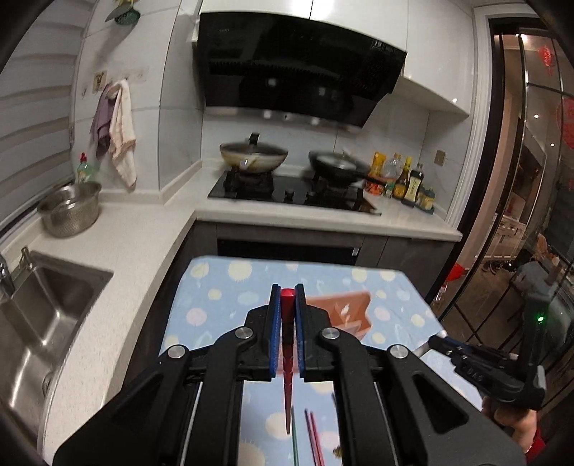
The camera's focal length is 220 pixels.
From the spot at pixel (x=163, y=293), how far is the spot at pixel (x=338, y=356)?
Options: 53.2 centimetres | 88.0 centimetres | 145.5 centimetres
53.2 centimetres
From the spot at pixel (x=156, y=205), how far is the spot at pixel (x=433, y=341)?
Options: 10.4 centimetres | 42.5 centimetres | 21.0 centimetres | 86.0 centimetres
86.0 centimetres
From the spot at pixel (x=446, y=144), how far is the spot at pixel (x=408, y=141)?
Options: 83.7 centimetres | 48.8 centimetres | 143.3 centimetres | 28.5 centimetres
28.5 centimetres
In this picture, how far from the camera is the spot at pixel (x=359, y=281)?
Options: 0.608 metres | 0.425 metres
0.608 metres
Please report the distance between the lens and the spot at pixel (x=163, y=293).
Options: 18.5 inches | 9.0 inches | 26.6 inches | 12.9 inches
18.5 inches
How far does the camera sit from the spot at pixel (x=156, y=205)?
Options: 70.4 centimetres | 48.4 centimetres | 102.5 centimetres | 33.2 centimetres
70.4 centimetres
